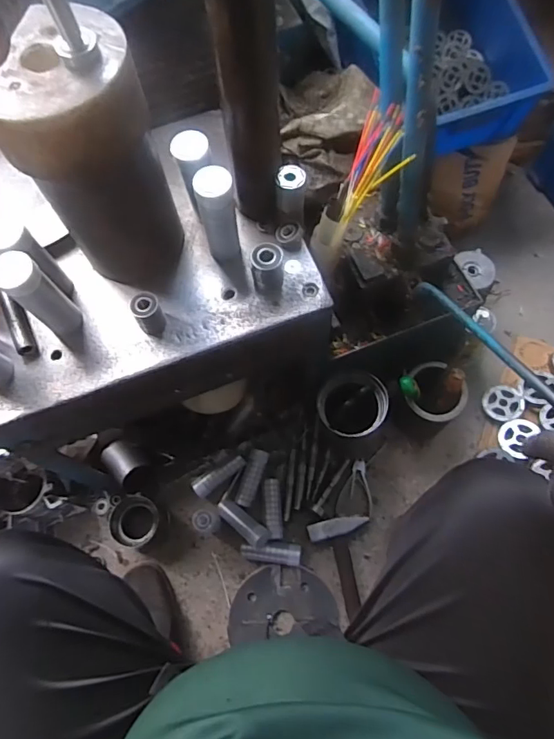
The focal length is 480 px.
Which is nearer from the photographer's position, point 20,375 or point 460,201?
point 20,375

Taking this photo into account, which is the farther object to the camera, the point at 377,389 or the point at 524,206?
the point at 524,206

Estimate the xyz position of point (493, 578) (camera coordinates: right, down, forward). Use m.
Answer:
(0.196, 0.189, 0.436)

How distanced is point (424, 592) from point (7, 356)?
544mm

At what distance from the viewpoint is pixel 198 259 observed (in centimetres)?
64.1

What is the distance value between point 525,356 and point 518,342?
0.034 metres

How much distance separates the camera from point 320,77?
905 millimetres

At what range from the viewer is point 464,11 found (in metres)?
1.019

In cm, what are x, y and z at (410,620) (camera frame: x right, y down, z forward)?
(13.6, 25.4, 48.9)

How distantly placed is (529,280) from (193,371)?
0.888 metres

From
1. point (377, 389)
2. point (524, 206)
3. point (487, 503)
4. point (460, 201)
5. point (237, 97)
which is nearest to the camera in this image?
point (487, 503)

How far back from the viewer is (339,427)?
2.735 feet

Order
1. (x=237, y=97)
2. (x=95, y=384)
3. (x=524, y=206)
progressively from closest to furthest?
1. (x=237, y=97)
2. (x=95, y=384)
3. (x=524, y=206)

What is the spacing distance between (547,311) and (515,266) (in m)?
0.137

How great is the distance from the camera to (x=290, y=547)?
2.899 feet

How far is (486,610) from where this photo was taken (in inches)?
17.39

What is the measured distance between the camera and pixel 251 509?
0.920 metres

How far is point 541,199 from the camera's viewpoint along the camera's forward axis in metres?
1.185

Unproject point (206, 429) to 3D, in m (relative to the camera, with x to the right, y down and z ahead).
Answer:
(-0.138, 0.117, 0.940)

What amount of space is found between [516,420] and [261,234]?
645 millimetres

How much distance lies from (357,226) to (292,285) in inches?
7.89

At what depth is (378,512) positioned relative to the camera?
36.55 inches

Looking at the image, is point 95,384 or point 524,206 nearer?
point 95,384
